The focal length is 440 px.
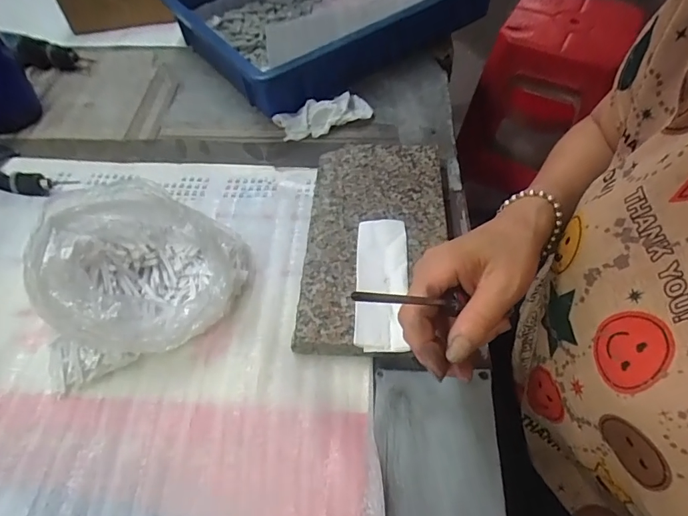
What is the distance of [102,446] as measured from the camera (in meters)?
0.344

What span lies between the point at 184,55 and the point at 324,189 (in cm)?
40.4

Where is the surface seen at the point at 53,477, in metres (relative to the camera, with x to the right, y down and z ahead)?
(-0.216, 0.163, 0.330)

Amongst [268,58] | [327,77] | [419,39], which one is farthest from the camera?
[268,58]

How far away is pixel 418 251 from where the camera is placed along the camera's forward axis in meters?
0.408

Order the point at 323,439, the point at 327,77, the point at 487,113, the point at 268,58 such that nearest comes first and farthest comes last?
the point at 323,439, the point at 327,77, the point at 268,58, the point at 487,113

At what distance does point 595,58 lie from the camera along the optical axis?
3.196 ft

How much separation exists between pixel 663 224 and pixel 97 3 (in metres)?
0.860

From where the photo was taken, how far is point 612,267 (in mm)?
275

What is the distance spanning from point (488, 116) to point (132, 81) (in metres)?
0.814

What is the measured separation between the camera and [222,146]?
55.9cm

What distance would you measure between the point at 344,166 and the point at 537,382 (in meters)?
0.280

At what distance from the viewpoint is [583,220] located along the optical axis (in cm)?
30.2

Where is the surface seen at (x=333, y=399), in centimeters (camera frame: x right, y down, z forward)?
(-0.9, 11.4, 35.6)

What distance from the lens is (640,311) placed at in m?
0.259

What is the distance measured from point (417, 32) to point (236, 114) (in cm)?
27.2

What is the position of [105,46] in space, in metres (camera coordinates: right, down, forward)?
(-0.386, -0.342, 0.723)

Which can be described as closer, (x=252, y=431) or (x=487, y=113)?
(x=252, y=431)

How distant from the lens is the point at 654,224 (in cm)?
25.1

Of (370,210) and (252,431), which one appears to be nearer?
(252,431)

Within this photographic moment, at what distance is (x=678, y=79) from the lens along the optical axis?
26.1cm

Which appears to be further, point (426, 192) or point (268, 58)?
point (268, 58)

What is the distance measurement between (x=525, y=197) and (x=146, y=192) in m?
0.315
